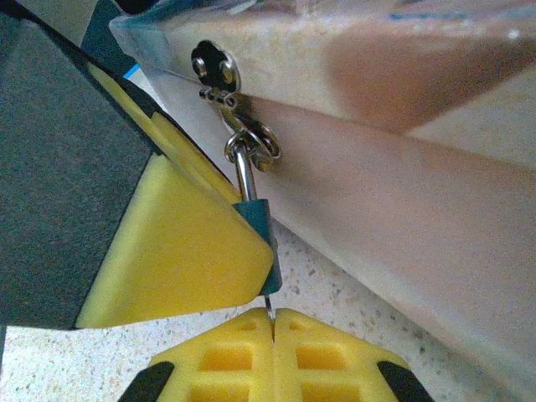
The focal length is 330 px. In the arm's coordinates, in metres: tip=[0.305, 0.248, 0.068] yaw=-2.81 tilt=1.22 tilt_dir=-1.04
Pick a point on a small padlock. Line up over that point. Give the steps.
Small padlock: pixel (256, 219)
Going straight down, the gripper lands at: (274, 326)
Gap right in the image ≈ 0.008 m (as if seen from straight overhead; perspective puts the point's pixel left of the landing spot)
Gap up in the image ≈ 0.018 m
Image right, in the arm's axes = (cos(yaw), sin(yaw)) = (cos(-2.81), sin(-2.81)) = (-0.946, -0.326)
Image up, in the arm's axes = (-sin(yaw), cos(yaw)) = (0.326, -0.946)
Move = gap right * image right + gap up * image up = 0.008 * (-0.946, -0.326) + 0.018 * (0.326, -0.946) = (-0.002, -0.020) m
Goal = tip + move = (0.305, 0.248) + (-0.002, -0.020) = (0.303, 0.228) m
Length of the move = sqrt((-0.002)^2 + (-0.020)^2) = 0.02010 m
Lined up to begin with (within 0.02 m)? 0.02010 >= 0.02, so no
